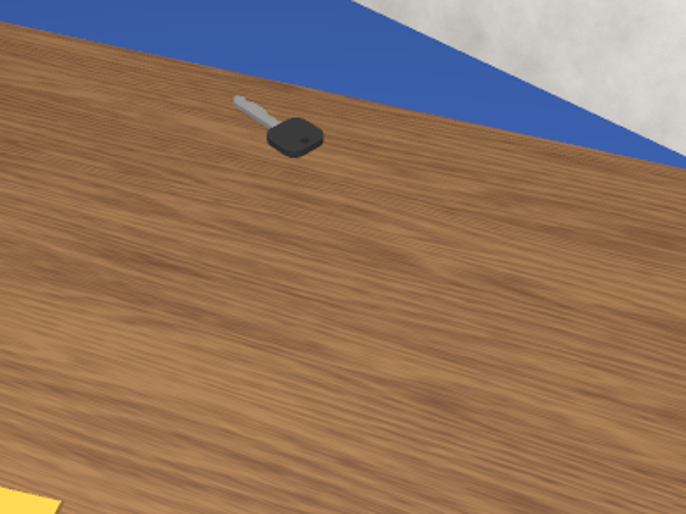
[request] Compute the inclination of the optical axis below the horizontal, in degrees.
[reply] 45
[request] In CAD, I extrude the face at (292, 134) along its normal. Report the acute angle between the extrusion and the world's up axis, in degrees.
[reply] 1
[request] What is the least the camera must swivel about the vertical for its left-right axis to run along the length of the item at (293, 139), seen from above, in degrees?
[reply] 45
